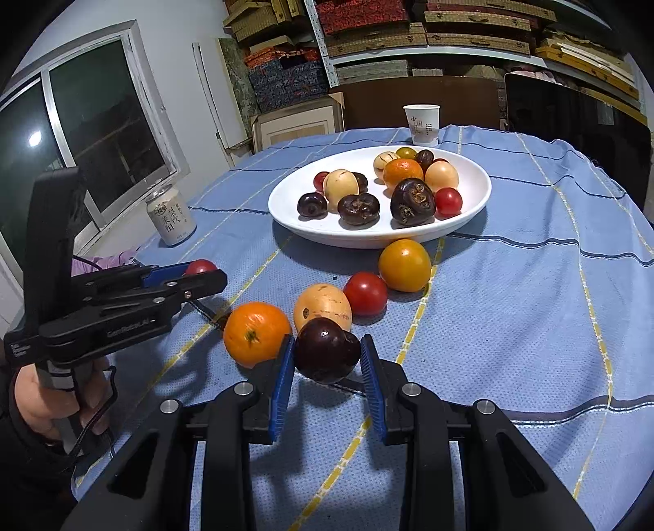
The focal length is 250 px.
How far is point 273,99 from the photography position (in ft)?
4.38

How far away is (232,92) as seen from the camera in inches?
48.22

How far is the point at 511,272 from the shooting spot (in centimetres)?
16.7

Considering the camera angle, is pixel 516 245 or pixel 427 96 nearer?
pixel 516 245

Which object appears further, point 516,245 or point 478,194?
point 478,194

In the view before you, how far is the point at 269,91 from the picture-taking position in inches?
51.32

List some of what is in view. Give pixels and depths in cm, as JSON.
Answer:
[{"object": "dark plum", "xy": [327, 350], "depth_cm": 10.7}]

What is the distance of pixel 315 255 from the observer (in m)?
0.24

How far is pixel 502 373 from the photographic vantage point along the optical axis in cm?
11.7

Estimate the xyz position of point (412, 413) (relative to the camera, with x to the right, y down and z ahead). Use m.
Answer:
(0.026, 0.042, 0.067)

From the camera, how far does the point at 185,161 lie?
1.16 m

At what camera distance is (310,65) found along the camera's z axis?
1094 millimetres

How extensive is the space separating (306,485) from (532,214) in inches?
12.61

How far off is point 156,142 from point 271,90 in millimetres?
808

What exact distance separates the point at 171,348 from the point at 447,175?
32.9cm

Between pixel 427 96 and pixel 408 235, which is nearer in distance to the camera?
pixel 408 235

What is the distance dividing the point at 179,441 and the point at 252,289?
18.2cm

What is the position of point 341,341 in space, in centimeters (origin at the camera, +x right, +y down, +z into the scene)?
(0.6, 2.8, 11.0)
